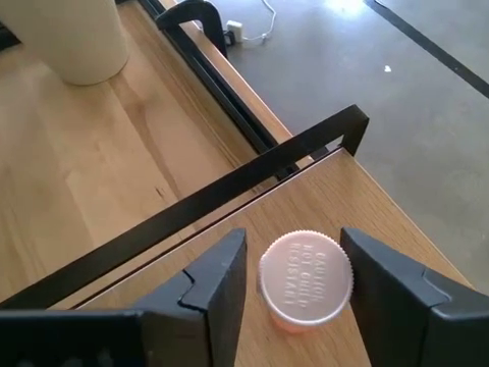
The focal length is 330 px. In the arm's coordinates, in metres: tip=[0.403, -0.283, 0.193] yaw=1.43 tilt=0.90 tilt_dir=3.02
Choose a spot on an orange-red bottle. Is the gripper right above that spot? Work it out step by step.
Orange-red bottle: pixel (306, 277)
Spot straight below the gripper: (299, 240)
Offset right in the picture ≈ -0.001 m
Offset up in the picture ≈ -0.016 m
Picture right, in the arm's axes = (cos(yaw), sin(yaw)) = (cos(1.43), sin(1.43)) = (0.140, 0.990)
Picture up, in the arm's axes = (-sin(yaw), cos(yaw)) = (-0.990, 0.140)
Move = offset right × picture right + offset up × picture up = -0.001 × (0.140, 0.990) + (-0.016) × (-0.990, 0.140) = (0.016, -0.003) m
Target = tip + move = (0.403, -0.283) + (0.016, -0.003) = (0.419, -0.286) m
Length of the move = √(0.016² + (-0.003)²) = 0.016 m
Lined up (within 0.02 m)? 0.016 < 0.02, so yes
